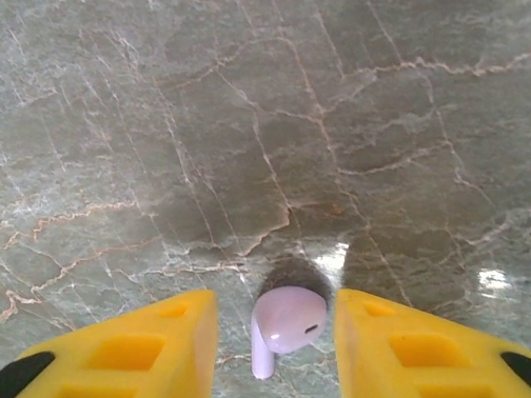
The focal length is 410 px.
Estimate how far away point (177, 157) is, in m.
0.10
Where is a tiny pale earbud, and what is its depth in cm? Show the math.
Position in the image: (289, 314)
Edges: (258, 299), (298, 348)
Apparent span = √((298 - 258)² + (348 - 299)²) = 63 px
Physical span ≈ 1.4 cm
Distance from the camera = focal length × physical span / apparent span = 410 × 1.4 / 63 = 9.1 cm
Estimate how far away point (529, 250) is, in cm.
8.2
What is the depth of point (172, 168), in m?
0.10
